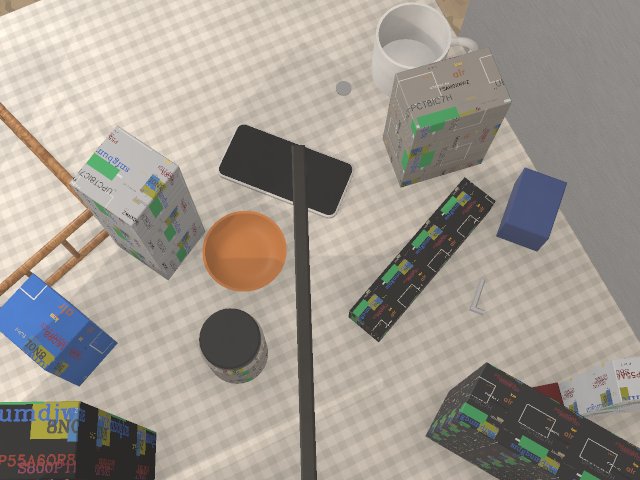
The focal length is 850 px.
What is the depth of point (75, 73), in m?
1.027
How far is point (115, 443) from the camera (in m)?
0.715
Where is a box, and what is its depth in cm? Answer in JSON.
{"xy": [140, 201], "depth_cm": 76.6}
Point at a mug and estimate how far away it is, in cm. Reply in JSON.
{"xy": [411, 42], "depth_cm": 103.8}
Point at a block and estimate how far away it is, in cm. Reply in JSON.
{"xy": [531, 209], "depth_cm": 92.4}
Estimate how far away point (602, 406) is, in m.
0.780
